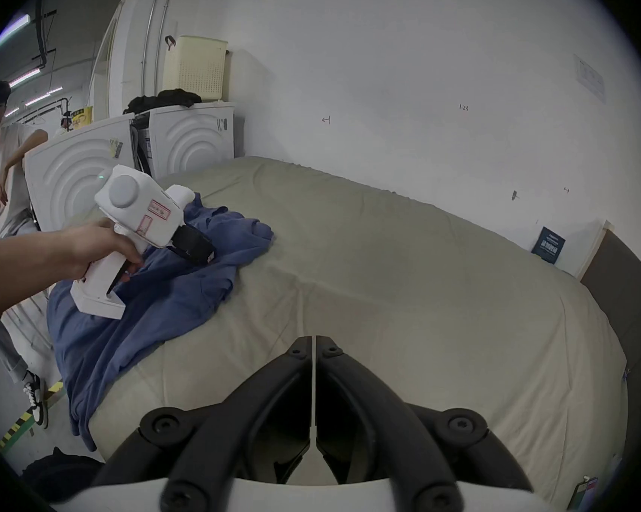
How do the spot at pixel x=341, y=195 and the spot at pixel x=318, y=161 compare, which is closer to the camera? the spot at pixel x=341, y=195
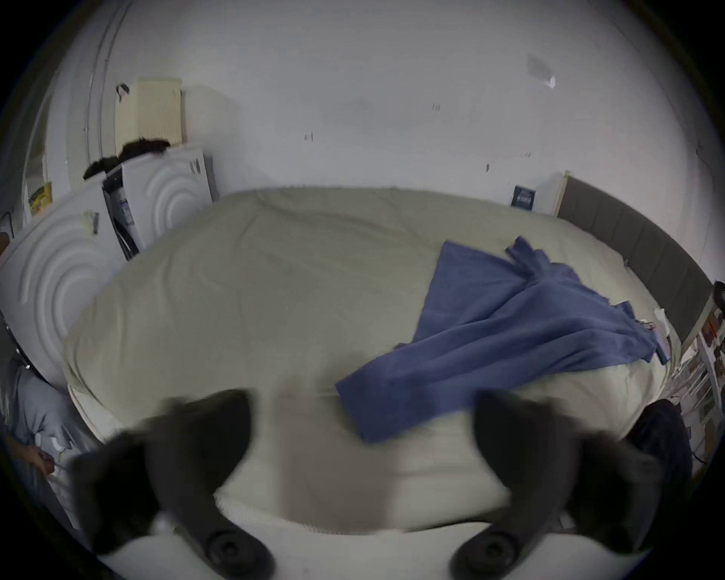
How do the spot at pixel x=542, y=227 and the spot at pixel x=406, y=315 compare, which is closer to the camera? the spot at pixel x=406, y=315
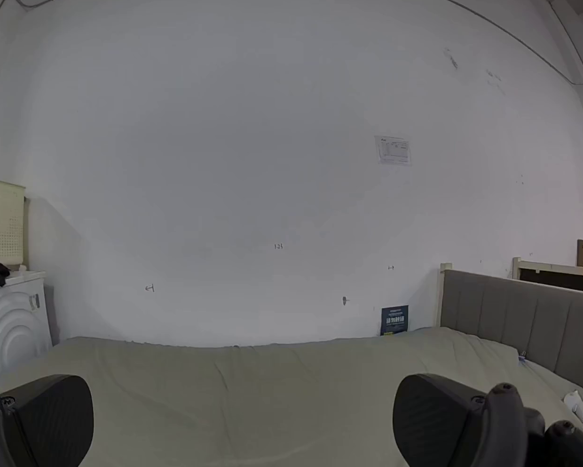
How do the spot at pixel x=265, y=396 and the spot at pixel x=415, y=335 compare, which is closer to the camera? the spot at pixel x=265, y=396
